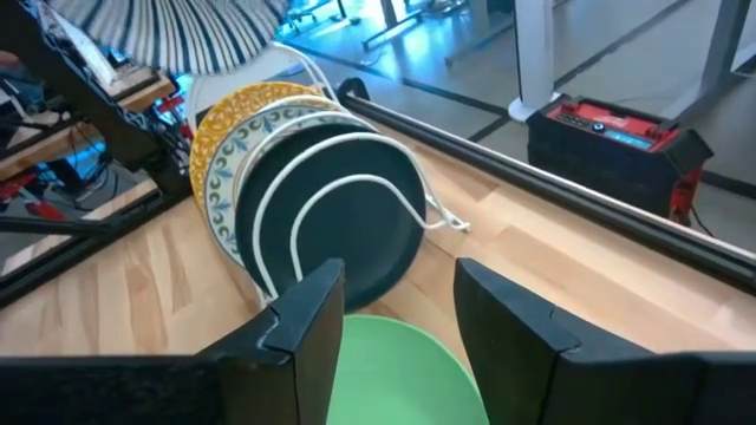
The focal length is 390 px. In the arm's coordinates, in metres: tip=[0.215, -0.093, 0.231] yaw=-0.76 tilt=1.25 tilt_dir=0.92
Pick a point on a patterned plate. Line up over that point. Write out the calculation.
Patterned plate: at (240, 105)
Going straight down, the gripper lands: below the image
Gap right in the image ~ -0.198 m
Gap up in the image ~ 0.348 m
Image right, in the arm's axes = (cos(yaw), sin(yaw)) = (cos(-0.76), sin(-0.76)) = (0.725, -0.689)
Image up, in the arm's axes = (-sin(yaw), cos(yaw)) = (0.689, 0.725)
Move = gap right * image right + gap up * image up = -0.198 * (0.725, -0.689) + 0.348 * (0.689, 0.725) = (0.096, 0.389) m
Target = tip + move = (0.215, -0.093) + (0.096, 0.389) = (0.311, 0.296) m
Length of the move = sqrt(0.096**2 + 0.389**2) = 0.401 m
Lined up already (within 0.02 m)? 0.401 >= 0.02, so no
